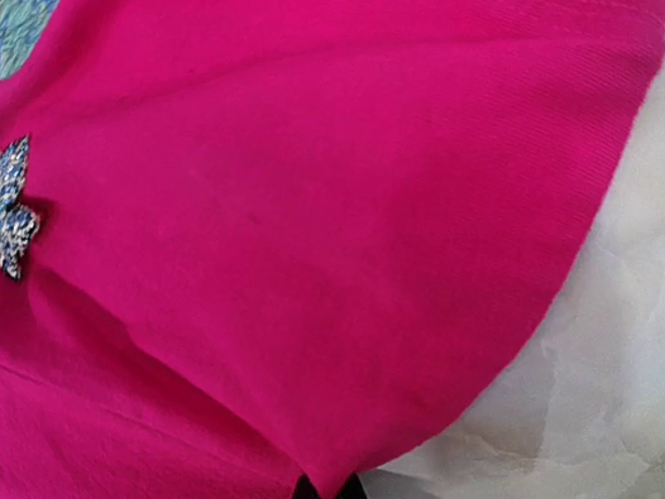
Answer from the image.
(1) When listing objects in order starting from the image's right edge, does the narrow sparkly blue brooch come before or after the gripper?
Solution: after
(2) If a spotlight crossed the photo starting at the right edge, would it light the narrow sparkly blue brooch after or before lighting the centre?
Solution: after
